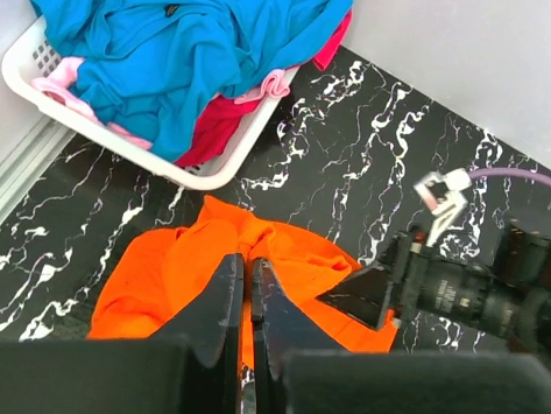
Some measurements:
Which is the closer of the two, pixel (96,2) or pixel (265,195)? pixel (96,2)
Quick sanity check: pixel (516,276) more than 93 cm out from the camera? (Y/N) N.
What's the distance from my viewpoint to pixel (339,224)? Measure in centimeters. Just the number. 59.6
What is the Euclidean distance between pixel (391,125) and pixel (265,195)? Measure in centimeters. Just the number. 23.4
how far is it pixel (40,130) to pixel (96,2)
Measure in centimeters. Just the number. 16.9
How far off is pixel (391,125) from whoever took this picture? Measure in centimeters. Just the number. 67.9
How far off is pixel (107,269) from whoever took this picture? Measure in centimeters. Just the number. 49.6
